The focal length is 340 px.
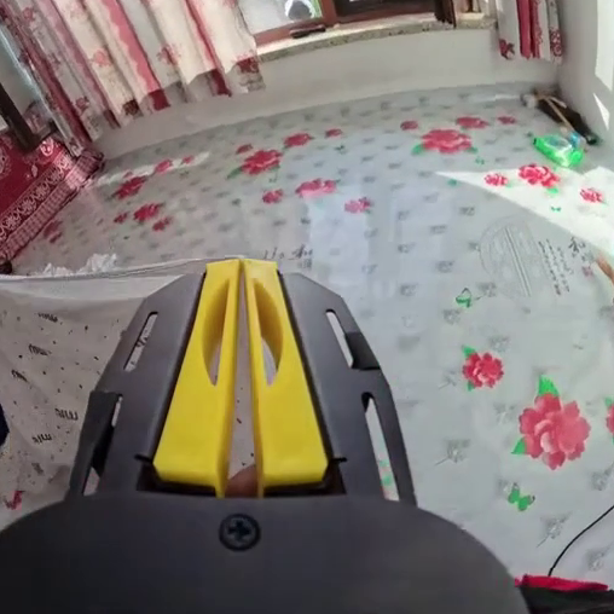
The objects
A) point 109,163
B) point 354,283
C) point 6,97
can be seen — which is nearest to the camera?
point 354,283

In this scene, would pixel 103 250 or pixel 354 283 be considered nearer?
pixel 354 283

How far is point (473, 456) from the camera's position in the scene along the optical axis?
0.62 metres

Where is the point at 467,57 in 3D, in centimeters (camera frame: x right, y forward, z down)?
(88.4, 135.3, -118.9)

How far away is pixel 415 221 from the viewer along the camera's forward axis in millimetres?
1053

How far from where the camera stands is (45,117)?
1616 mm

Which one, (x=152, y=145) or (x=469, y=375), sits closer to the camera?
(x=469, y=375)

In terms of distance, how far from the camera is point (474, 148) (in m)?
1.26

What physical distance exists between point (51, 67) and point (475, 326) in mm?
2607

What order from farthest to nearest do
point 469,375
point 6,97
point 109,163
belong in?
point 109,163
point 6,97
point 469,375

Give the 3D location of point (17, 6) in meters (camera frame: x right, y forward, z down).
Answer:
(-1.650, 1.000, -1.839)

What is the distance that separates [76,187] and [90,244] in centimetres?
92.1

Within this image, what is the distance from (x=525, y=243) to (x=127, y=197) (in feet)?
6.09

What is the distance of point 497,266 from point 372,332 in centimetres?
41.0

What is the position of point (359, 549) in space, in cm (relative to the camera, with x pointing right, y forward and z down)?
(1.0, 4.8, 3.9)

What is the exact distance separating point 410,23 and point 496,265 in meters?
1.26

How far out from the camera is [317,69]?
1.50 metres

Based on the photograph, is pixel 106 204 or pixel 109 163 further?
pixel 109 163

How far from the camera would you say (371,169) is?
4.214ft

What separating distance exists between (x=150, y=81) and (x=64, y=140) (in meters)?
0.83

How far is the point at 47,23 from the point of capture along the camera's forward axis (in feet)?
3.79

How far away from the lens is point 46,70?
4.578 feet

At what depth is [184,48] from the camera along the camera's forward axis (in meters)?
1.38
